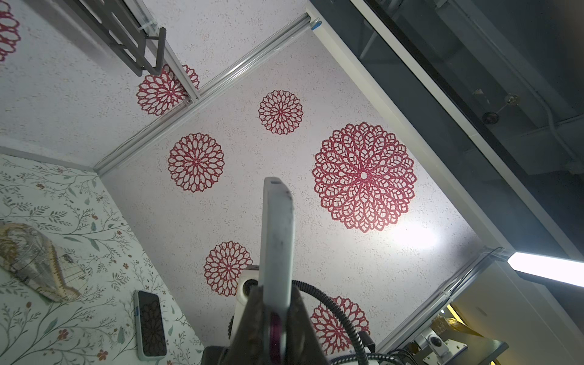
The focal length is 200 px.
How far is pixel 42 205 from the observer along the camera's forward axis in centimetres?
43.5

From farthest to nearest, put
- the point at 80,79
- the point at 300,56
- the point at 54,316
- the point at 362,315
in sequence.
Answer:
the point at 300,56, the point at 362,315, the point at 80,79, the point at 54,316

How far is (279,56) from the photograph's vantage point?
797 mm

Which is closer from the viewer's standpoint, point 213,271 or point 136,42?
point 136,42

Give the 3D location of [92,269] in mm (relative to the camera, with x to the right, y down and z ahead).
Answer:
(-404, 182, 445)

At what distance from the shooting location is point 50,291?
33.8cm

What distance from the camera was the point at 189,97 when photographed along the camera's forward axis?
736 mm

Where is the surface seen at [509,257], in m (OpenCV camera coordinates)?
(0.737, 0.227, 0.649)

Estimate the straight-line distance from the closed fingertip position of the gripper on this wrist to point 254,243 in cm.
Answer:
64.7

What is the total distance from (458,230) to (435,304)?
26.0cm

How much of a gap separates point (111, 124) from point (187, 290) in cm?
54.9

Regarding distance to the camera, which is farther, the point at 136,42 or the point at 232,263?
the point at 232,263

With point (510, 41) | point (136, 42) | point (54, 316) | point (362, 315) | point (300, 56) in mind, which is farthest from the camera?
point (510, 41)

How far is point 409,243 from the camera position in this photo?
0.731 metres

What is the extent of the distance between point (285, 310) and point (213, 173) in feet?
2.347

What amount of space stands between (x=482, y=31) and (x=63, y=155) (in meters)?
2.568

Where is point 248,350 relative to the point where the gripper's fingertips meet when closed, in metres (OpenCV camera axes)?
(-0.009, -0.004, -0.036)

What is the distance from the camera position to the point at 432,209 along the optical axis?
747mm

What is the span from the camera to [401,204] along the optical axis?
2.448 ft

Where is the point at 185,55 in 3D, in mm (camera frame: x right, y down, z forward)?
(-267, -338, 590)

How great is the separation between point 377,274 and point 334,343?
256 mm

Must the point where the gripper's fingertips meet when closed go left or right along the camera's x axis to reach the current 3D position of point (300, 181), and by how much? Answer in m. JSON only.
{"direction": "right", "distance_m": 0.079}

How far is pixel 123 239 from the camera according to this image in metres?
0.586

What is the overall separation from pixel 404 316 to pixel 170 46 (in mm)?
1067

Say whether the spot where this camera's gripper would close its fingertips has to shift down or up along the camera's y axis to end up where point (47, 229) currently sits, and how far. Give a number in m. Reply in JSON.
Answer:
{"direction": "down", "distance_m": 0.042}

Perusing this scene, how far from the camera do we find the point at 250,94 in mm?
779

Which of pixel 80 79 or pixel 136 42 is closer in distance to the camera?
pixel 136 42
